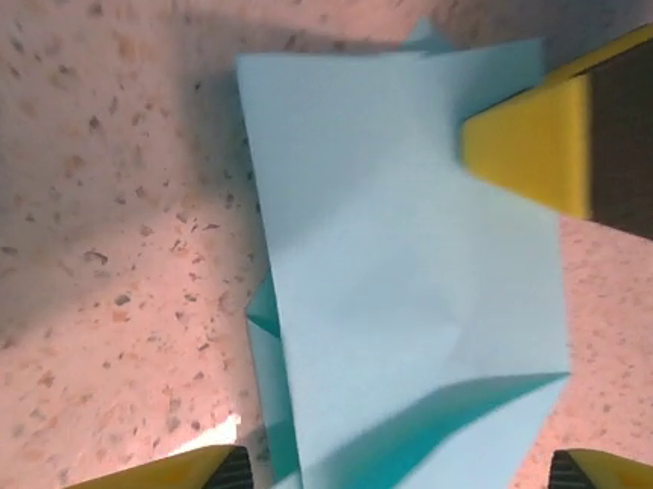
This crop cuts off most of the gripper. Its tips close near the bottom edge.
- Hey, is the paper located at <393, 305> within 3 centimeters of your fingertips right now? (Y/N)
= N
